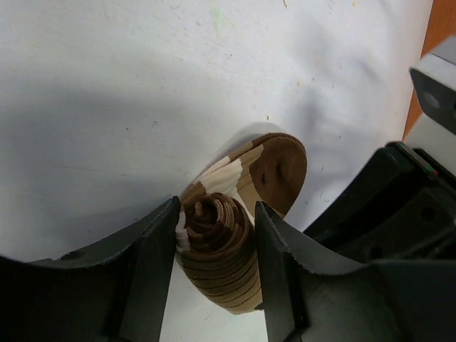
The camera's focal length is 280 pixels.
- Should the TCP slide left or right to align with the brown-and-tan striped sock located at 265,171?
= right
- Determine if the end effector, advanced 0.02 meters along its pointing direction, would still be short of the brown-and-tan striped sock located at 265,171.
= Yes
